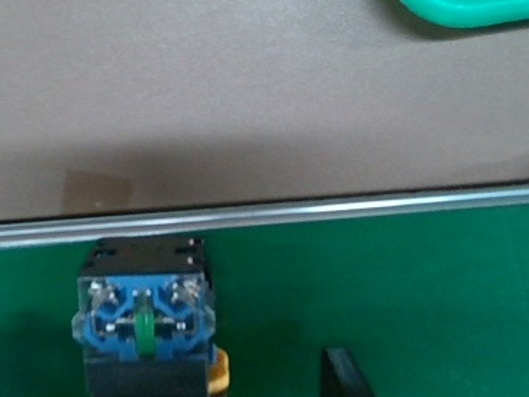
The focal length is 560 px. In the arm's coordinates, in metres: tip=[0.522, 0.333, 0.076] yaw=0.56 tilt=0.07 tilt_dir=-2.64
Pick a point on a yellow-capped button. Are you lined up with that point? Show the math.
Yellow-capped button: at (148, 367)
Where the gripper would land: (160, 361)
Gap right in the image: about 0.000 m
Gap up in the image: about 0.011 m
Image right, in the arm's axes = (cos(yaw), sin(yaw)) = (cos(0.56), sin(0.56)) = (0.847, 0.531)
Image up, in the arm's axes = (-sin(yaw), cos(yaw)) = (-0.531, 0.847)
Move = gap right * image right + gap up * image up = 0.000 * (0.847, 0.531) + 0.011 * (-0.531, 0.847) = (-0.006, 0.009) m
New position = tip + move = (0.522, 0.333) + (-0.006, 0.009) = (0.516, 0.342) m
Distance to move = sqrt((-0.006)^2 + 0.009^2) = 0.011 m
Lined up (within 0.02 m)? 0.011 < 0.02, so yes
